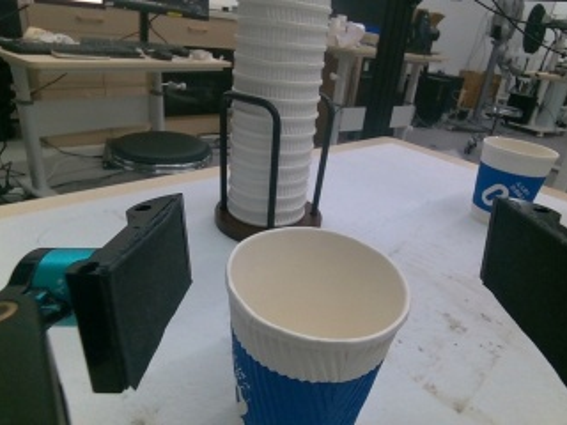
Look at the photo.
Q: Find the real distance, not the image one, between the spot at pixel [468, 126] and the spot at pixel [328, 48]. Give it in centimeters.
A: 251.7cm
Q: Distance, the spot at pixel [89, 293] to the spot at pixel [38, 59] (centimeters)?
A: 140.3cm
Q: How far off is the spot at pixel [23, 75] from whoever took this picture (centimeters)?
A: 145.6cm
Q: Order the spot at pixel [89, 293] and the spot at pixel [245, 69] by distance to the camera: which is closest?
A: the spot at pixel [89, 293]
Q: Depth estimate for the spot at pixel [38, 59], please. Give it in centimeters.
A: 118.3cm
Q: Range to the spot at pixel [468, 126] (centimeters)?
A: 399.6cm
